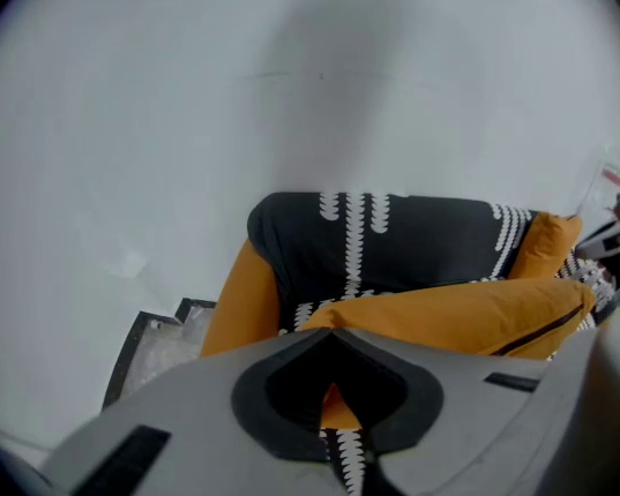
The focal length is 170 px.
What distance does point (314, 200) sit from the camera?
394 mm

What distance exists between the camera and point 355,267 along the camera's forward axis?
0.451 m

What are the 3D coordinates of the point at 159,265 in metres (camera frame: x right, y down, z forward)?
(-0.571, 0.071, 0.550)

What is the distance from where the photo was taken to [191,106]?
0.271 meters

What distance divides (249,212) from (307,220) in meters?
0.164

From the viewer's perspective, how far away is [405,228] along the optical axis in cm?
40.9

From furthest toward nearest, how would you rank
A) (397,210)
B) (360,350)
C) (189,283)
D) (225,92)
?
(189,283), (397,210), (225,92), (360,350)

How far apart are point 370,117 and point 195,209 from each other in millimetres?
492

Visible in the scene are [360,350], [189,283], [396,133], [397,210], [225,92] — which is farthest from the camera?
[189,283]

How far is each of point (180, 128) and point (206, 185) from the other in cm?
14.9

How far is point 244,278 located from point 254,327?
105 millimetres

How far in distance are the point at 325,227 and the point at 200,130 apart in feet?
1.202

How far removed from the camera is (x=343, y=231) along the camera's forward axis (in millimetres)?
407

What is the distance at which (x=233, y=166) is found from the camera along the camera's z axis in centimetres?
36.7

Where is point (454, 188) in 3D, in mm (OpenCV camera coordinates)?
(417, -171, 395)

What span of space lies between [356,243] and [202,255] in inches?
19.09

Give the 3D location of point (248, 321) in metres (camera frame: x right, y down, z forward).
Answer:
(-0.110, 0.131, 0.290)

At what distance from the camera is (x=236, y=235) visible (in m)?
0.487

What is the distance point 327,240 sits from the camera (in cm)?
41.6

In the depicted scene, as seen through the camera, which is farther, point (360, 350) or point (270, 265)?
point (270, 265)

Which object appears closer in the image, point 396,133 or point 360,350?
point 360,350

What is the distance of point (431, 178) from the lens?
382 millimetres

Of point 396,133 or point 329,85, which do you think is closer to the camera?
point 329,85
